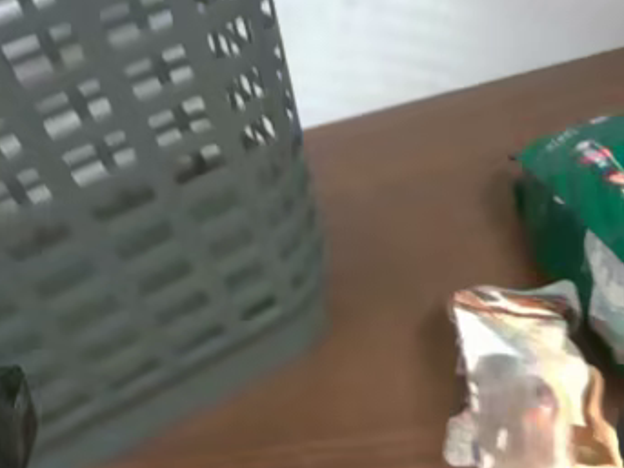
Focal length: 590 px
- Straight-line distance, gripper fingertips to the basket at x=31, y=201 (mm)?
- From the fingertips, the distance to the basket at x=31, y=201 comes to 187 mm.
